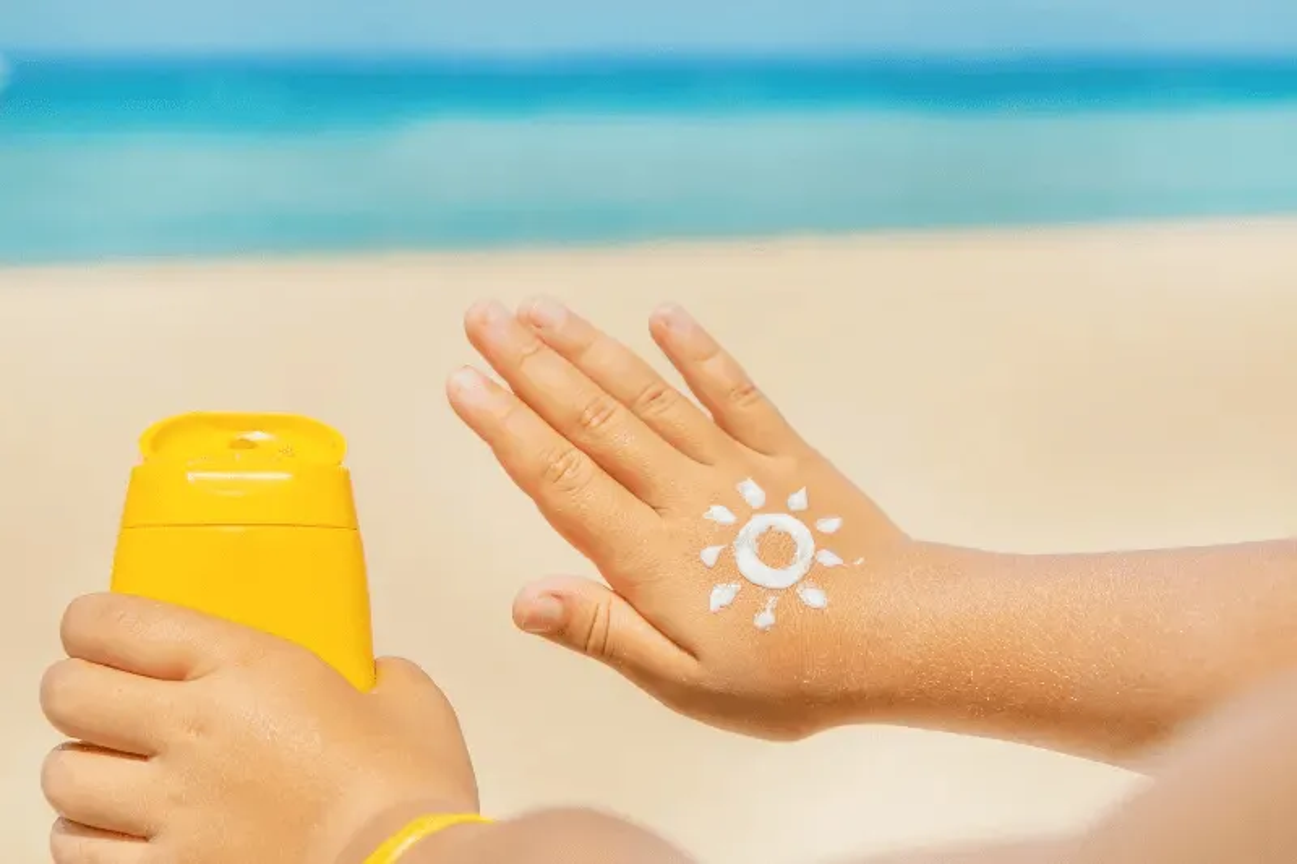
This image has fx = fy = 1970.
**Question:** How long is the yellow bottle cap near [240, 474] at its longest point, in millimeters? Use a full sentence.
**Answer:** The span of the yellow bottle cap near [240, 474] along its longest direction is 53 millimeters.

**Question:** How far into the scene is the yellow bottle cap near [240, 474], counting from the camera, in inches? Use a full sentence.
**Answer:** Relative to the camera, the yellow bottle cap near [240, 474] sits at a depth of 18.7 inches.

